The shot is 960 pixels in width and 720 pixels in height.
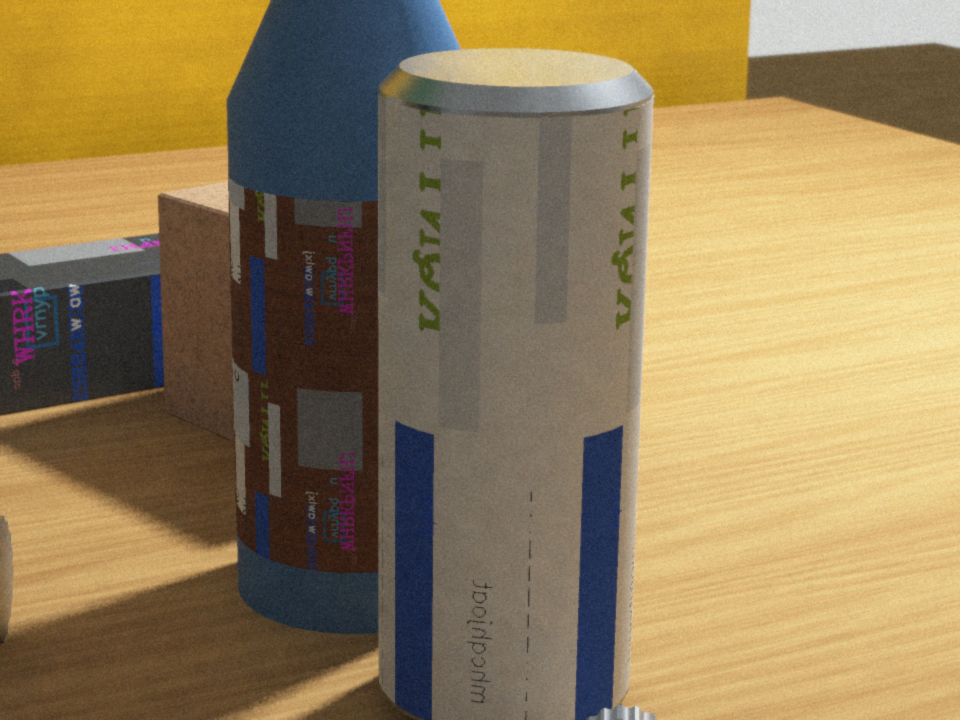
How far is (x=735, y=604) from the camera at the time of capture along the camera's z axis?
1.545ft

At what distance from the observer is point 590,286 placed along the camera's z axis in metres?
0.375

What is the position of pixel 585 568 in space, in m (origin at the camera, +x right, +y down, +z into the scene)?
(0.021, 0.041, 0.393)

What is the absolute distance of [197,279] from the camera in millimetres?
568

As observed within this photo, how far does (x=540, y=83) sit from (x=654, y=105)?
2.584 feet

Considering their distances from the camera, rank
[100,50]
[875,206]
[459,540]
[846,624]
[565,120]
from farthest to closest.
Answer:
[100,50] > [875,206] > [846,624] > [459,540] > [565,120]

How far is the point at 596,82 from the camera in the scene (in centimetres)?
36.8

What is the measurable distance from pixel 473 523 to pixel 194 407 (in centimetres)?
21.3

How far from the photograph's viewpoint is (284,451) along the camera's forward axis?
44.3 cm

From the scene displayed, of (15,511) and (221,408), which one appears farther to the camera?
(221,408)

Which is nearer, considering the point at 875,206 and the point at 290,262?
the point at 290,262

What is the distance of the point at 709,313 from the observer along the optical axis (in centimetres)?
70.5

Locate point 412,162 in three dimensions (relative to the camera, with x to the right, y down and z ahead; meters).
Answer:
(-0.013, -0.037, 0.372)

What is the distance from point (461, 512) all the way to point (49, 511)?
0.173m

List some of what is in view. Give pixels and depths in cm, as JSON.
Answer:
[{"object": "can", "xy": [509, 380], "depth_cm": 37.6}]

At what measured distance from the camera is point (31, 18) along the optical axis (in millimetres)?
958

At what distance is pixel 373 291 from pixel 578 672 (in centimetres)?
9.3

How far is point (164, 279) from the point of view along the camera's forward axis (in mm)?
580
